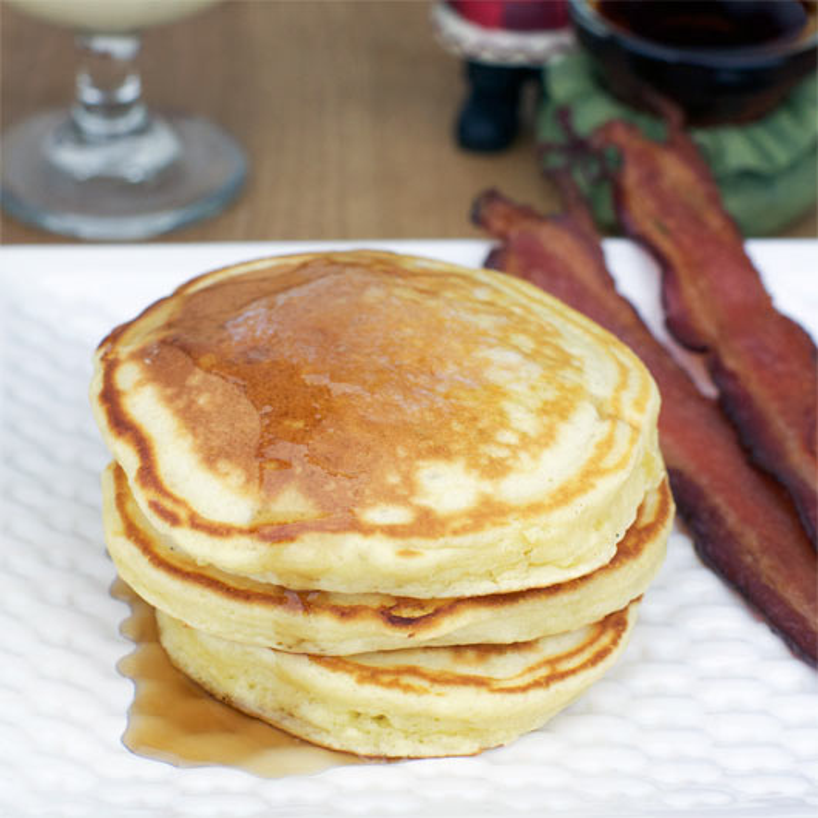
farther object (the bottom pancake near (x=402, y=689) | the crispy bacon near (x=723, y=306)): The crispy bacon
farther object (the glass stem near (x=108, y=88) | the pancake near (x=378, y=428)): The glass stem
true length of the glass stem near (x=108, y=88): 1.2 inches
